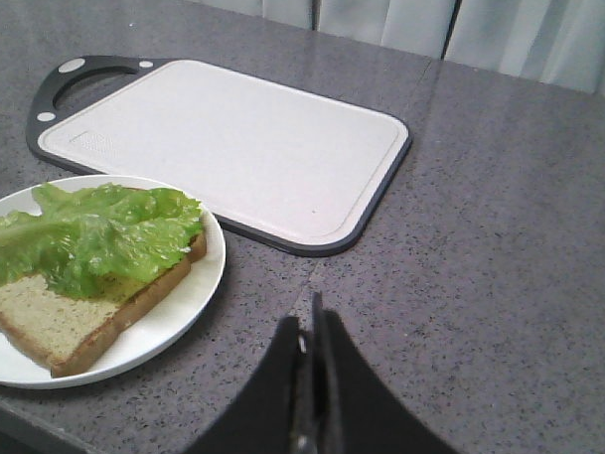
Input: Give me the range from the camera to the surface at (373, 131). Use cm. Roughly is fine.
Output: Roughly 51 centimetres.
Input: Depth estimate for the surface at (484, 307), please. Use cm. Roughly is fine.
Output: 35 centimetres from the camera.
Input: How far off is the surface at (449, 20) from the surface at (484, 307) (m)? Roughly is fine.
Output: Roughly 0.47 metres in a straight line.
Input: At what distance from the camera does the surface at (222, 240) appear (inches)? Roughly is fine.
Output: Around 13 inches.
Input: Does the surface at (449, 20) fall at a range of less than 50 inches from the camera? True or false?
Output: true
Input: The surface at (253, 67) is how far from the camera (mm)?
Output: 616 millimetres.
